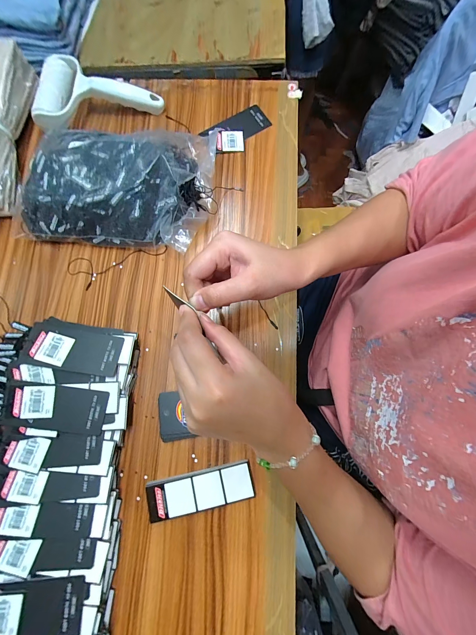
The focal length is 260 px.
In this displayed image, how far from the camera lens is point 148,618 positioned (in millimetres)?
276

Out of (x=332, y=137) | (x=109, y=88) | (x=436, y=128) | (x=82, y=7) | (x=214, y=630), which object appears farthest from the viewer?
(x=332, y=137)

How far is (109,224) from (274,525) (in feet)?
1.386

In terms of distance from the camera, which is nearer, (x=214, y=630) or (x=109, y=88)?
(x=214, y=630)

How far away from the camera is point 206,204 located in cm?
35.3

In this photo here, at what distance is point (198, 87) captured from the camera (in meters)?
0.428

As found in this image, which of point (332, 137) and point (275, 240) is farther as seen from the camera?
point (332, 137)

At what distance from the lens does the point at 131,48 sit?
0.469 metres

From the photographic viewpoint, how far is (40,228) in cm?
35.5

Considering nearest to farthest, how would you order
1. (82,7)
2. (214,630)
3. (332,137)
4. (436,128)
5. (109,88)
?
(214,630) → (109,88) → (82,7) → (436,128) → (332,137)

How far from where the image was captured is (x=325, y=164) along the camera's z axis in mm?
1443

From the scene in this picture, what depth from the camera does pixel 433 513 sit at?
0.188 meters

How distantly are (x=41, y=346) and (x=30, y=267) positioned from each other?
142mm

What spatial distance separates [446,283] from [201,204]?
11.32 inches

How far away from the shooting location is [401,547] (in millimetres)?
225

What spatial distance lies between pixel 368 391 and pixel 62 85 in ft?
2.021

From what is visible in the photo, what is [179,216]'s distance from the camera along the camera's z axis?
336 mm

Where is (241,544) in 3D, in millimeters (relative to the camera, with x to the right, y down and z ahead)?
(4, 253, 288)

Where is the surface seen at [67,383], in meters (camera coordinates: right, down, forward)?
(-0.197, 0.076, 0.299)

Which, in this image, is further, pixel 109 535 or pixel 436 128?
pixel 436 128

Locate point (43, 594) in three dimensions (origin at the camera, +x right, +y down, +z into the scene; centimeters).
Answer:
(-19.2, 27.3, 25.5)

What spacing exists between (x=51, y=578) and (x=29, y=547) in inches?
1.50

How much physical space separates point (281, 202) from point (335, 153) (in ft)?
4.610
